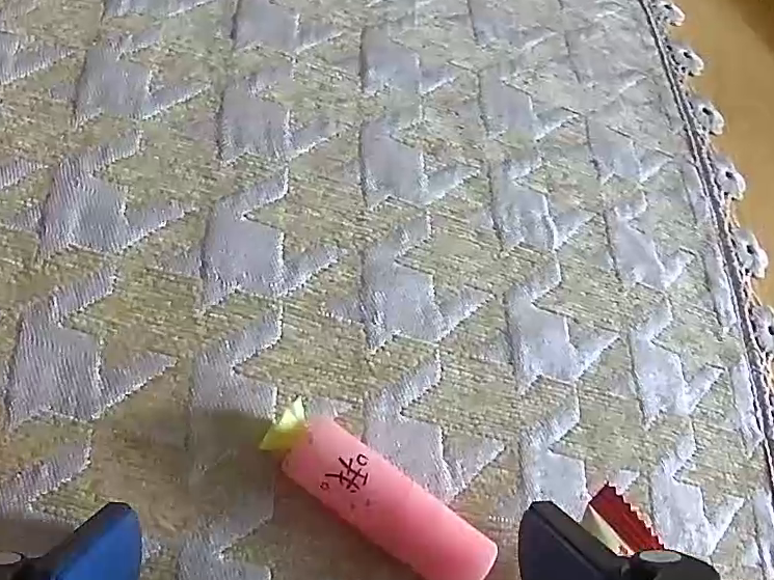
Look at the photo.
I'm about to grab the pink tube near 377,498. How wide is it? Give it in mm. Roughly is fine.
Answer: 17 millimeters
The pink tube near 377,498 — how long is it?
A) 53 millimeters B) 105 millimeters C) 27 millimeters
Answer: A
In this picture, how far from the camera is the pink tube near 377,498?
A) 170 millimeters B) 367 millimeters C) 250 millimeters D) 116 millimeters
Answer: A
